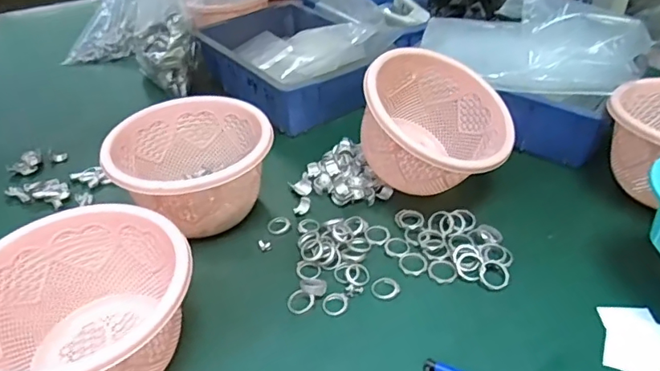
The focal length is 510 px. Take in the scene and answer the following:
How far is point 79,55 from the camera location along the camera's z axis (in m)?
0.800

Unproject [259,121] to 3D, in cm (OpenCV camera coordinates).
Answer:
(-6.6, -6.0, 48.2)

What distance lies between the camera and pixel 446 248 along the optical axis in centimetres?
45.3

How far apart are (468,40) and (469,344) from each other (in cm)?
34.8

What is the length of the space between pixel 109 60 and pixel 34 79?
11.0 centimetres

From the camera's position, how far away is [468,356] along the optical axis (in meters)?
0.384

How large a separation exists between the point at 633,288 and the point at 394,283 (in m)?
0.190

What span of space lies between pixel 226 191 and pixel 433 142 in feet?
0.787

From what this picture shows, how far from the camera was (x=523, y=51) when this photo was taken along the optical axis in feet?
1.793

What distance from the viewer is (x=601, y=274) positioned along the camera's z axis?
0.431 metres

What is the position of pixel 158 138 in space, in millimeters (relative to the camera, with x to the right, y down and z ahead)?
(-175, -48, 523)

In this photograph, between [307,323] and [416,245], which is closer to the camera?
[307,323]

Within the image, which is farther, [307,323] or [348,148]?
[348,148]

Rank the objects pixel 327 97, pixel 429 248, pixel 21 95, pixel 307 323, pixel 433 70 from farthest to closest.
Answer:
pixel 21 95
pixel 327 97
pixel 433 70
pixel 429 248
pixel 307 323

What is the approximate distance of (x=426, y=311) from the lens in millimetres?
409

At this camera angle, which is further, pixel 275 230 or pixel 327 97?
pixel 327 97

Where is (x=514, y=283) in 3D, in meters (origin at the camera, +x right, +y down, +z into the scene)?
(0.154, 0.081, 0.426)

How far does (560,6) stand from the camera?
56.5 centimetres

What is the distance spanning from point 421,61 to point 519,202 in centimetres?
17.2

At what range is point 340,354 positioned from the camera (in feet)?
1.252

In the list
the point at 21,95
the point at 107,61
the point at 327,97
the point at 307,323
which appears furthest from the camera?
the point at 107,61

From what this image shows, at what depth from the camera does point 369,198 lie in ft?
1.682

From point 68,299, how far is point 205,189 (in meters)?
0.138
